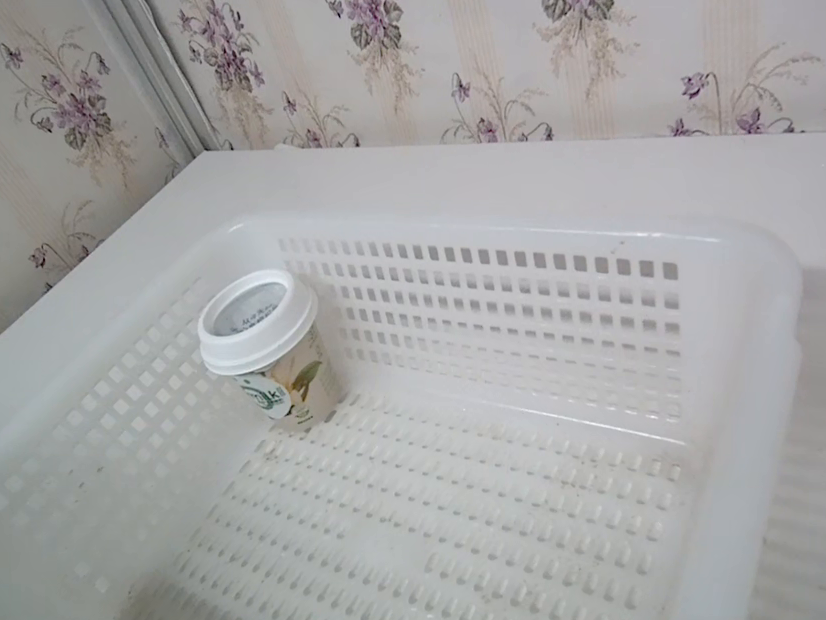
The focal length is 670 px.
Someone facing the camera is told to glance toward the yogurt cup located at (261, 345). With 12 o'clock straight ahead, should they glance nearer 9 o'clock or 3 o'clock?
3 o'clock

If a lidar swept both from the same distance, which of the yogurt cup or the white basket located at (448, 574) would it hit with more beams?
the white basket

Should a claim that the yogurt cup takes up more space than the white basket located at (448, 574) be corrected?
yes

